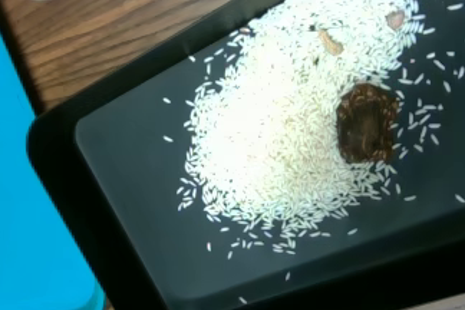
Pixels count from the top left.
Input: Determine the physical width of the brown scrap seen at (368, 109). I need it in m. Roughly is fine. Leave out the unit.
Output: 0.03
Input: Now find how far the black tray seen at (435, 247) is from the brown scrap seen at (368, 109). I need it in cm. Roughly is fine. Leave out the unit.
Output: 9
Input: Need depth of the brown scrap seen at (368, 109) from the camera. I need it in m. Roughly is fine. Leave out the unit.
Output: 0.26
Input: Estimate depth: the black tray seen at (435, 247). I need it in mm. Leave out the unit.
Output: 273
